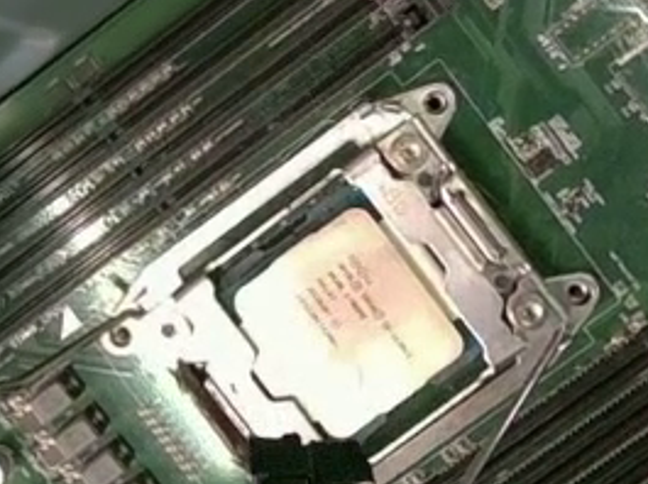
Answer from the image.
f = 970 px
Q1. Camera distance of the cpu at (350,309)?
A1. 22.3 cm, roughly.

Q2. Is the breadth of the cpu at (350,309) smaller than 3 cm? Write 1 for yes and 0 for no.
A2. 0

